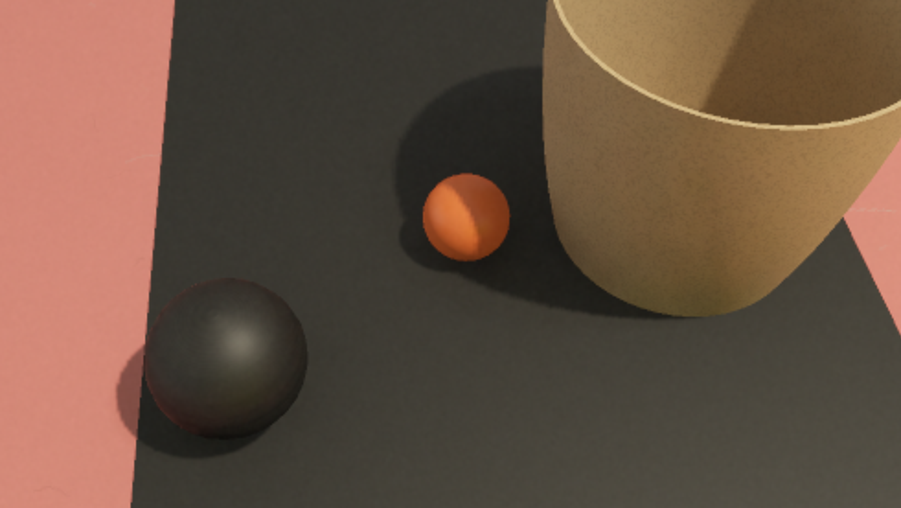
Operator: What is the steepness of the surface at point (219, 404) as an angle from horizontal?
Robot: approx. 64 degrees
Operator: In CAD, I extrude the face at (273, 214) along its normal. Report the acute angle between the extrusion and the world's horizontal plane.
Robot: approx. 90 degrees
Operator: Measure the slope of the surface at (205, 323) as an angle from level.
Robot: approx. 8 degrees
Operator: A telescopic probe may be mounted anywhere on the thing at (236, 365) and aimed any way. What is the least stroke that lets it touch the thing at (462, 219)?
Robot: approx. 4.8 centimetres
